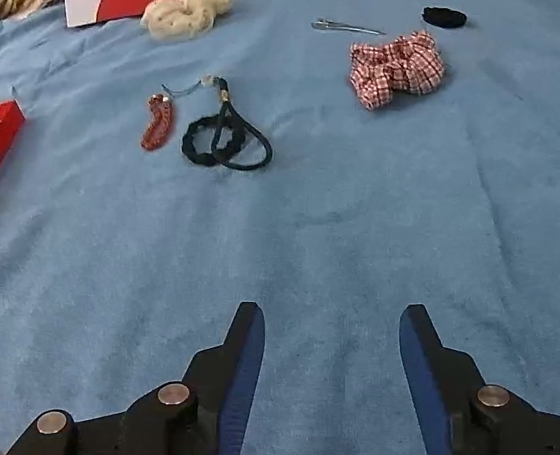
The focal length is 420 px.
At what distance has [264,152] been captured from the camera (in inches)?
12.81

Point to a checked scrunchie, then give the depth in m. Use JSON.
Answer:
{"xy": [396, 69], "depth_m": 0.316}

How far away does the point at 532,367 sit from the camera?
0.595ft

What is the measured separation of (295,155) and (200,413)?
0.266m

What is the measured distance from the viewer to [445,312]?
0.214m

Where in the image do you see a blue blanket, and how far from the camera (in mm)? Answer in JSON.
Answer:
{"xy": [474, 212], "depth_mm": 250}

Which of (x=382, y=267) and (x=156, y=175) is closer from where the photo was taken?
(x=382, y=267)

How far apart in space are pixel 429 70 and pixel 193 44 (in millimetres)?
288

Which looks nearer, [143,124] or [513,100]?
[513,100]

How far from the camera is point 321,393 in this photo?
20.2cm

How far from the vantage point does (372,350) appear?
21.1 cm

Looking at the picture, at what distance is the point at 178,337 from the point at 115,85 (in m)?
0.312

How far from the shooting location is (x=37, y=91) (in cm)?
46.9

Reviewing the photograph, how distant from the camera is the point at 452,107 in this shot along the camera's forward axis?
12.45 inches

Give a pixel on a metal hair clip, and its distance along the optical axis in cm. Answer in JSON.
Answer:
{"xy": [344, 26], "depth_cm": 43.1}

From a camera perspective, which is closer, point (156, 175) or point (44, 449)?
point (44, 449)

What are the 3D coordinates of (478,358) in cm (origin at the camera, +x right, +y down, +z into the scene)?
(10.1, 7.0, 19.4)

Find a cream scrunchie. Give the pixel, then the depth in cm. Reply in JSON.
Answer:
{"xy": [187, 7], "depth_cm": 48.3}

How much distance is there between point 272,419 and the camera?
7.78 inches

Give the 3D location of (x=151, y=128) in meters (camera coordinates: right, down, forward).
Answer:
(-0.120, -0.090, 0.368)

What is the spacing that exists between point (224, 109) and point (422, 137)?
0.172m
